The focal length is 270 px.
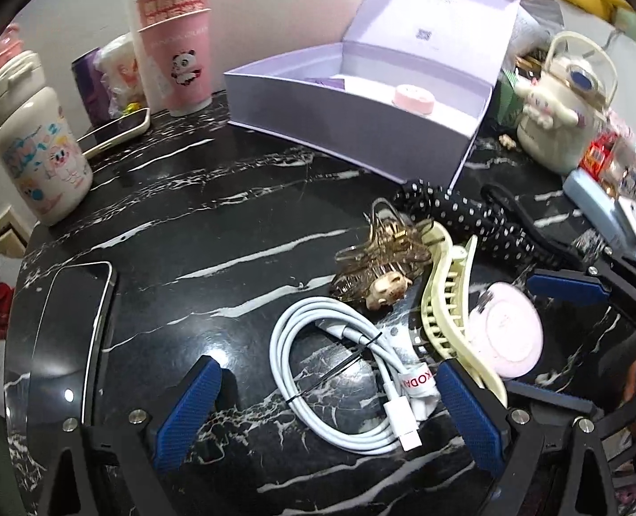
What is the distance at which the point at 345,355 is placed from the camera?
0.393ft

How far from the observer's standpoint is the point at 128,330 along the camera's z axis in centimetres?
12.3

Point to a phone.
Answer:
(61,336)

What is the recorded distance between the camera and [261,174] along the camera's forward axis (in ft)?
0.643

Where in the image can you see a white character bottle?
(558,105)

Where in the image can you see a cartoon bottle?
[34, 145]

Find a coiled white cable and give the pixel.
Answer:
(345, 380)

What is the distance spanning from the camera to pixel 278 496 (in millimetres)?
81

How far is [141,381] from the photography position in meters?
0.107

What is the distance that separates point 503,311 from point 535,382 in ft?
0.162

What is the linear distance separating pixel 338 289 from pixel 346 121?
0.419 ft

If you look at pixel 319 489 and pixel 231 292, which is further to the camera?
pixel 231 292

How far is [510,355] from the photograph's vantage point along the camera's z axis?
10.6 cm

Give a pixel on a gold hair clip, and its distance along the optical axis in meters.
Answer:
(382, 260), 0.117 meters

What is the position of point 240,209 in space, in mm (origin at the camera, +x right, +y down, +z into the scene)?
(-51, -32, 174)

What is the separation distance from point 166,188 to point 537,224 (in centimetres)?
31.4

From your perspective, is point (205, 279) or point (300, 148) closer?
point (205, 279)

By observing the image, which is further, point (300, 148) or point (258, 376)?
point (300, 148)

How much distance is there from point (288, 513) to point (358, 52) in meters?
0.477

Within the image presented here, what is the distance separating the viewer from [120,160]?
9.00 inches

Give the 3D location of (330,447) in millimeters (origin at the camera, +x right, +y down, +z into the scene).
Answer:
(5, 80, 95)

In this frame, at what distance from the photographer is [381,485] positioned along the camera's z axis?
3.29 inches
